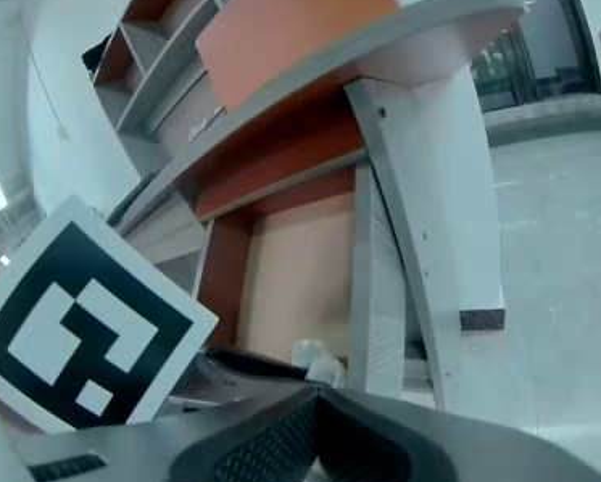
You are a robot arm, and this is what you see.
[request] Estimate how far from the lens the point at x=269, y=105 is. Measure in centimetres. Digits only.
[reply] 11.4
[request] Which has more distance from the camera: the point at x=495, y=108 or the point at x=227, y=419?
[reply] point at x=495, y=108
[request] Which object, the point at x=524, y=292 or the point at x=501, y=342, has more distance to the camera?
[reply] point at x=524, y=292
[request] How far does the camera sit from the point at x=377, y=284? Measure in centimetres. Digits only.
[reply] 13.7
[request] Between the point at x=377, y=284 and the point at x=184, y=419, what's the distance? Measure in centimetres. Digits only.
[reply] 11.7
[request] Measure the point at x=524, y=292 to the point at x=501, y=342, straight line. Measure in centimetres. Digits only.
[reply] 25.6
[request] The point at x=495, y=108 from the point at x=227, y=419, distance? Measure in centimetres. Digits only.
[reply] 344.0
